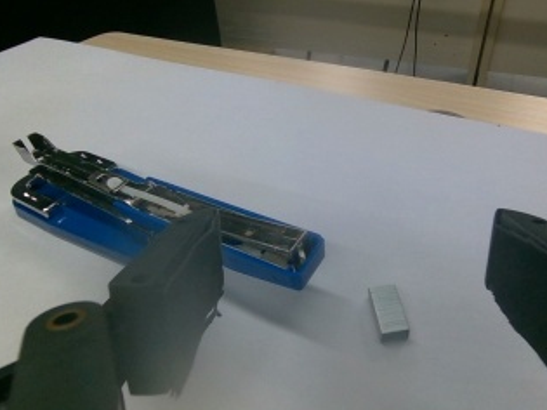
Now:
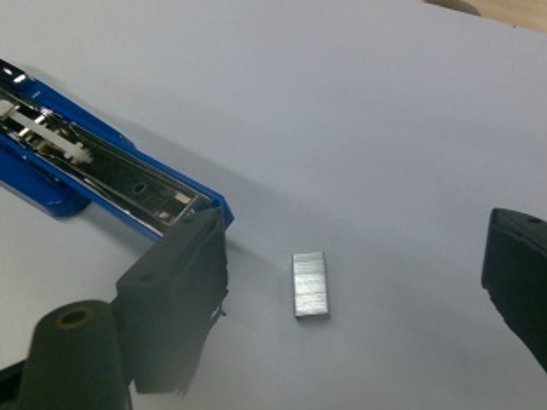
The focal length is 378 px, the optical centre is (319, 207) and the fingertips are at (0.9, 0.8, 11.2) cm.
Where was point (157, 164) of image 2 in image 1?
[257, 215]
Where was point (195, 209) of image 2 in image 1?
[303, 242]
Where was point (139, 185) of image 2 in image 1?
[249, 229]
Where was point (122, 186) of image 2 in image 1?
[236, 231]
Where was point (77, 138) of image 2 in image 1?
[184, 201]
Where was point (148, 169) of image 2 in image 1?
[255, 218]
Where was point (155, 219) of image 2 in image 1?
[270, 251]
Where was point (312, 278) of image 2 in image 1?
[388, 304]
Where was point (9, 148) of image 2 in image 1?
[110, 218]
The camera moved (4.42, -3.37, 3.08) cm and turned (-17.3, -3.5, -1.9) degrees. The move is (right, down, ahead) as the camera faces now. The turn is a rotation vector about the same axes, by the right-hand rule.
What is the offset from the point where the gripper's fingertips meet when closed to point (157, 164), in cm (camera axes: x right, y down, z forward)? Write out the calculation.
Match in image 1: (257, 215)
Lens distortion: small
Without the rotation = (257, 215) rotated by (17.3, 3.5, 1.9) degrees = (280, 97)
Parallax in x = 280 - 157 = 123 px
Pixels from centre = 280 - 319 = -39 px
Depth = (focal length · move right - pixels from centre · move ahead) / parallax = (378 · 4.42 - (-39) · 3.08) / 123 = (1670.76 - (-120.12)) / 123 = 1790.88 / 123 = 14.6 cm
Right of the camera = (x - centre x) · depth / focal length = (157 - 319) · 14.6 / 378 = -6.3 cm
Down from the camera = (y - centre y) · depth / focal length = (164 - 207) · 14.6 / 378 = -1.7 cm
From the fingertips = (right, down, depth) - fingertips = (-6.3, -1.7, 14.6) - (0.9, 0.8, 11.2) = (-7.2, -2.5, 3.4) cm
Between the fingers? no
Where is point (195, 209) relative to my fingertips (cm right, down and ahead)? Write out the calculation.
Match in image 1: (303, 242)
Lens distortion: small
Without the rotation = (303, 242) rotated by (17.3, 3.5, 1.9) degrees = (327, 126)
Parallax in x = 327 - 195 = 132 px
Pixels from centre = 327 - 319 = 8 px
Depth = (focal length · move right - pixels from centre · move ahead) / parallax = (378 · 4.42 - 8 · 3.08) / 132 = (1670.76 - 24.64) / 132 = 1646.12 / 132 = 12.5 cm
Right of the camera = (x - centre x) · depth / focal length = (195 - 319) · 12.5 / 378 = -4.1 cm
Down from the camera = (y - centre y) · depth / focal length = (209 - 207) · 12.5 / 378 = 0.1 cm
From the fingertips = (right, down, depth) - fingertips = (-4.1, 0.1, 12.5) - (0.9, 0.8, 11.2) = (-5.0, -0.7, 1.3) cm
Between the fingers? no
